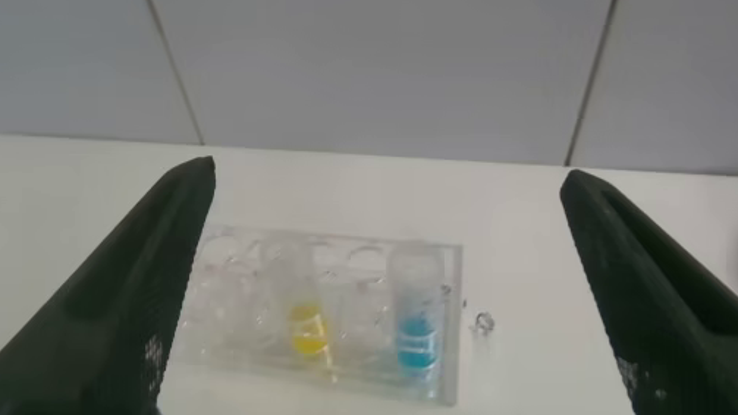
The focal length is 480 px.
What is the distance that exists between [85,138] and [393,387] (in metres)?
0.487

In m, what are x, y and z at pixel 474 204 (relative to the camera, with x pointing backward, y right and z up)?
(-0.462, 0.101, 0.003)

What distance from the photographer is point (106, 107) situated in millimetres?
530

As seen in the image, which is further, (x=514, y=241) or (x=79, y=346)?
(x=514, y=241)

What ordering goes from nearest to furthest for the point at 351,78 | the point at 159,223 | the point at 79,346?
1. the point at 79,346
2. the point at 159,223
3. the point at 351,78

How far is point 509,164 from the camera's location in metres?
0.494

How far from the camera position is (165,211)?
0.097 metres

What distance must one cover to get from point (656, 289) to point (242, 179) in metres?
0.463

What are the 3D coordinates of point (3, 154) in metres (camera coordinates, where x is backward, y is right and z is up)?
(-0.562, -0.451, 0.065)

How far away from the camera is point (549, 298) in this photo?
15.21 inches

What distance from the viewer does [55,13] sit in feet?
1.498

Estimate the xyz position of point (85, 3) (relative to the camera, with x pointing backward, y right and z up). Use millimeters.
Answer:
(-443, -275, 198)

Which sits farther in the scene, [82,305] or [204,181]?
[204,181]

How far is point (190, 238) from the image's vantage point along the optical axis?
0.104 metres

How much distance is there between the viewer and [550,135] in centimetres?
46.3

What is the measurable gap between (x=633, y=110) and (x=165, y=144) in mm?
493

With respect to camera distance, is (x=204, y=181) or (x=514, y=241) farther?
(x=514, y=241)

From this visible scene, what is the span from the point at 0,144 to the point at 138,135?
195 mm

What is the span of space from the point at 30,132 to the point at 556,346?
641 millimetres

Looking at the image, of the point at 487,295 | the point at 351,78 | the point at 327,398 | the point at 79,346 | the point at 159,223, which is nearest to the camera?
the point at 79,346

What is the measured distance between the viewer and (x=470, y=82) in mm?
438

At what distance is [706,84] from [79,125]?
648mm

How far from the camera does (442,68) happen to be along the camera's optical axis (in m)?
0.433
